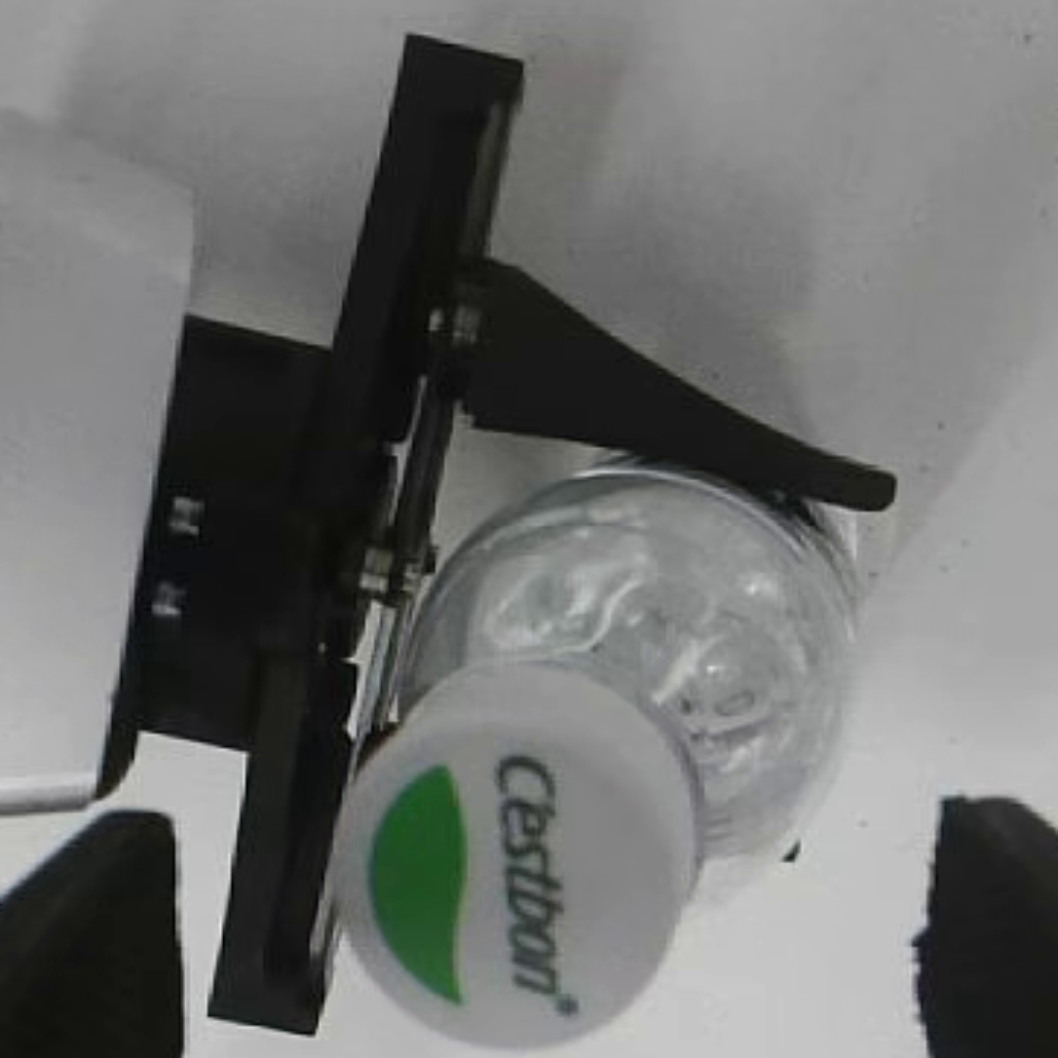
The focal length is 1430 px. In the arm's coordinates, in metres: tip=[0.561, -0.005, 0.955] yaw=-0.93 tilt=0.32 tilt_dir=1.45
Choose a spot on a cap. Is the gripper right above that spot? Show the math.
Cap: pixel (501, 889)
Going straight down, the gripper lands at: (559, 911)
Offset right in the picture ≈ -0.005 m
Offset up in the picture ≈ 0.002 m
Picture right, in the arm's axes = (cos(yaw), sin(yaw)) = (cos(-0.93), sin(-0.93)) = (0.598, -0.802)
Picture up, in the arm's axes = (-sin(yaw), cos(yaw)) = (0.802, 0.598)
Move = offset right * picture right + offset up * picture up = -0.005 * (0.598, -0.802) + 0.002 * (0.802, 0.598) = (-0.001, 0.005) m
New position = tip + move = (0.561, -0.005) + (-0.001, 0.005) = (0.560, 0.000) m
Length of the move = sqrt((-0.001)^2 + 0.005^2) = 0.005 m
Lined up (within 0.02 m)? 0.005 < 0.02, so yes
